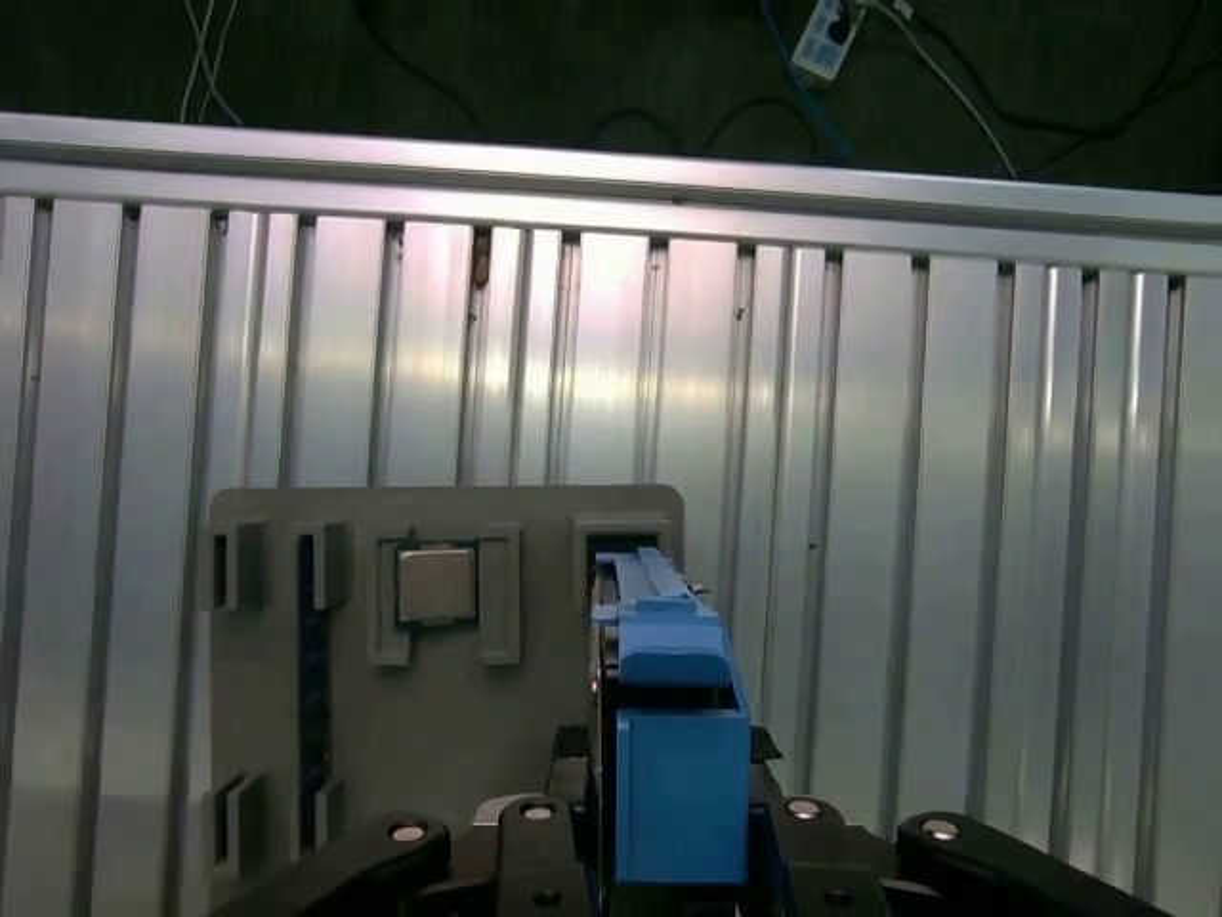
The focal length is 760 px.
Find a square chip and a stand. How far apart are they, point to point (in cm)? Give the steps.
Square chip: at (436, 583), depth ≈ 32.1 cm
Stand: at (270, 669), depth ≈ 32.8 cm
Difference in the image plane ≈ 8.4 cm
Depth difference = 32.8 − 32.1 = 0.7 cm
Straight-line distance = √(difference in the image plane² + depth difference²) = √(8.4² + 0.7²) = 8.4 cm
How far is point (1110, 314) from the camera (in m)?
0.344
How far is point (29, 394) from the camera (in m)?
0.341
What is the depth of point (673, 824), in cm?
11.6
